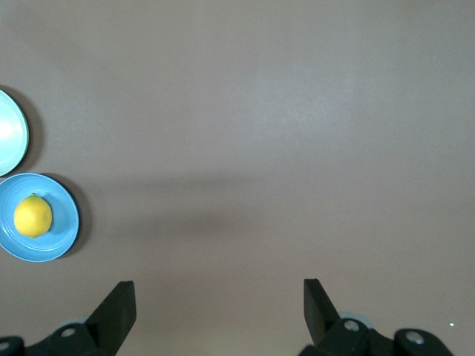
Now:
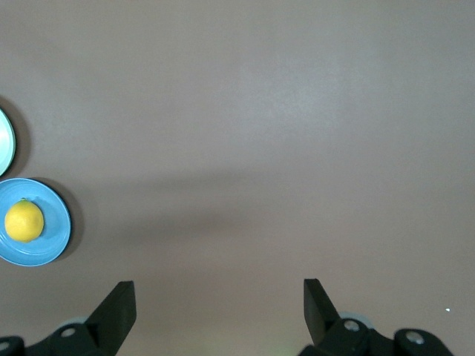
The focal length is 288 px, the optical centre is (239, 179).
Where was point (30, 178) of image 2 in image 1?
[41, 173]
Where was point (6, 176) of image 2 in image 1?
[17, 170]
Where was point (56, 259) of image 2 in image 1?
[62, 256]
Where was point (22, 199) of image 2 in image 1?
[32, 194]
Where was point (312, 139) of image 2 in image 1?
[325, 147]
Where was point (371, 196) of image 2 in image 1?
[380, 208]
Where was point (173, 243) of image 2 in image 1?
[180, 245]
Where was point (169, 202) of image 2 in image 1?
[179, 204]
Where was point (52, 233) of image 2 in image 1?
[59, 229]
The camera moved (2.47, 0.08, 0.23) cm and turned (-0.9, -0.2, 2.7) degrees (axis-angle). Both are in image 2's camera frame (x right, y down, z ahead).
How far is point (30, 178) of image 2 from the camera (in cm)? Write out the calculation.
In image 1: (41, 173)
Lens distortion: small
With the camera's turn undone = (41, 173) rotated by (0.9, 0.2, -2.7) degrees = (42, 178)
Parallax in x = 42 − 30 = 12 px
Pixels from centre = 42 − 239 = -197 px
Depth = (focal length × move right − pixels from centre × move ahead) ÷ parallax = (288 × 2.47 − (-197) × 0.23) ÷ 12 = (711.36 − (-45.31)) ÷ 12 = 756.67 ÷ 12 = 63.1 cm
